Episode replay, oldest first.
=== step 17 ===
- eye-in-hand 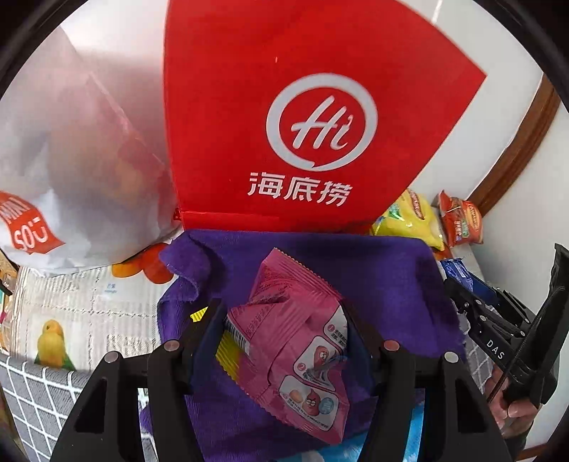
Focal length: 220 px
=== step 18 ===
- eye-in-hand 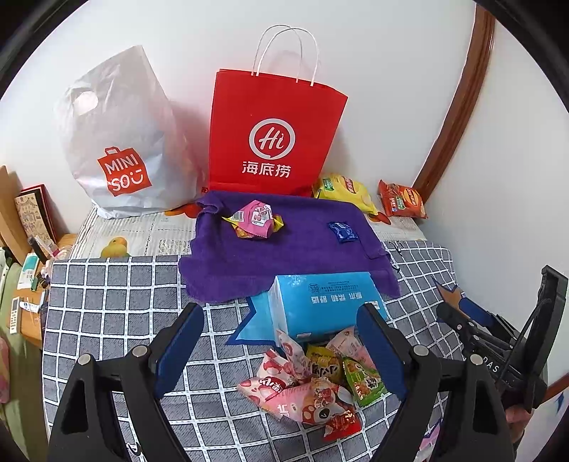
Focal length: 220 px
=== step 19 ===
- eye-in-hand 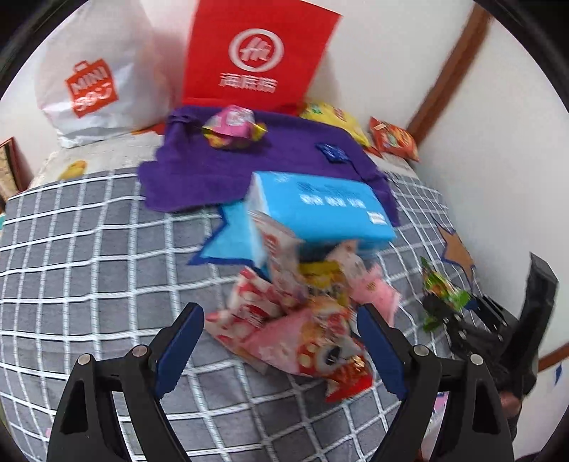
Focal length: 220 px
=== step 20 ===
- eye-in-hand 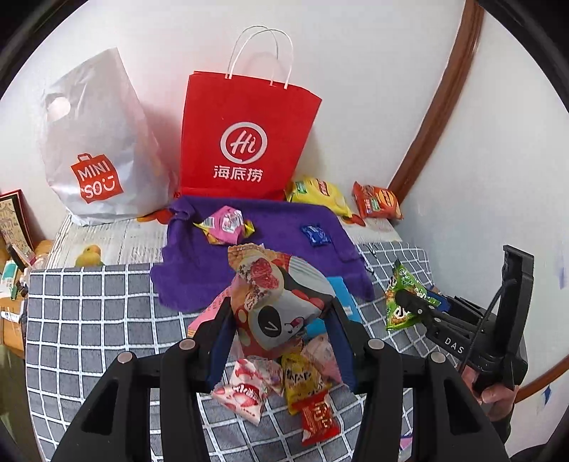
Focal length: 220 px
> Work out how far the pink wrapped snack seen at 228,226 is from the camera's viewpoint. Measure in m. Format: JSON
{"result_m": 0.324}
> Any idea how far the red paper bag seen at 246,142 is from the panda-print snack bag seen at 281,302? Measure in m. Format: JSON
{"result_m": 0.340}
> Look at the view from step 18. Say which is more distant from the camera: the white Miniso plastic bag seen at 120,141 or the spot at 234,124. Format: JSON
{"result": "spot at 234,124"}
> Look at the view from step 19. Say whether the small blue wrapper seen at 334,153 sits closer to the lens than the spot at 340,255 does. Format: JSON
{"result": false}
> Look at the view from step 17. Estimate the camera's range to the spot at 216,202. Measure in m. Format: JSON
{"result_m": 0.192}
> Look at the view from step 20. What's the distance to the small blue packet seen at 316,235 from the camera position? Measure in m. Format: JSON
{"result_m": 0.446}
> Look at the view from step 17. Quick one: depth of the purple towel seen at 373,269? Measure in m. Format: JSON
{"result_m": 0.260}
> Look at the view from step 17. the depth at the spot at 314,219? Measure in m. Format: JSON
{"result_m": 0.224}
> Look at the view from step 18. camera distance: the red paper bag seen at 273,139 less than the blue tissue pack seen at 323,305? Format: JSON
{"result": false}
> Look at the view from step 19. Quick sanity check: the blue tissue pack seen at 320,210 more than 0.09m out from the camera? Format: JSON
{"result": true}
